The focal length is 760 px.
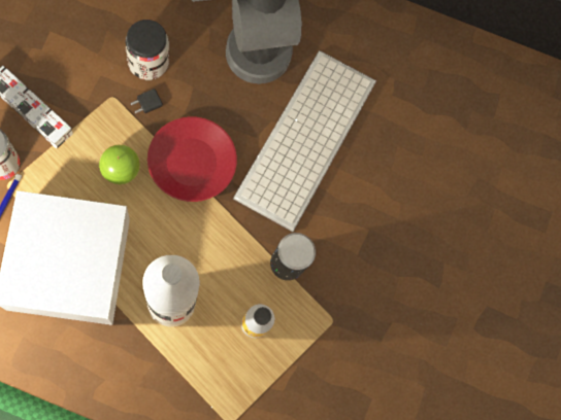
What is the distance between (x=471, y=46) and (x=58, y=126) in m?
0.86

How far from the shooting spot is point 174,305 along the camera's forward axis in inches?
45.92

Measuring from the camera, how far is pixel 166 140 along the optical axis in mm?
1477

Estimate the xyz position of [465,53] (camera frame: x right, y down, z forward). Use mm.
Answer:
(380, -324, 1628)

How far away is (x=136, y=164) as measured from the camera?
141.4cm

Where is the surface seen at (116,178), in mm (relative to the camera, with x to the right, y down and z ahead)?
(-305, -59, 1402)

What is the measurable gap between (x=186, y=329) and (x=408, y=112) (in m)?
0.63

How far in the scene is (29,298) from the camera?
4.191ft

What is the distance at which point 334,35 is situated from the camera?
1599mm

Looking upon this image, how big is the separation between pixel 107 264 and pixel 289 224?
1.177 ft

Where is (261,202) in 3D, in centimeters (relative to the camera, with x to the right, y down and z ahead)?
(-3.7, -1.5, 146.7)

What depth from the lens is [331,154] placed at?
59.65 inches

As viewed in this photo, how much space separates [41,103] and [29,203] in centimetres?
22.6

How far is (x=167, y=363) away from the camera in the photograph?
54.36 inches

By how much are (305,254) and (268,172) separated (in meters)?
0.22

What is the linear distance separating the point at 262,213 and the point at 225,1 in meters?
0.46

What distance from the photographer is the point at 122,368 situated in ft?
4.49

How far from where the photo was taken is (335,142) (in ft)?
5.00
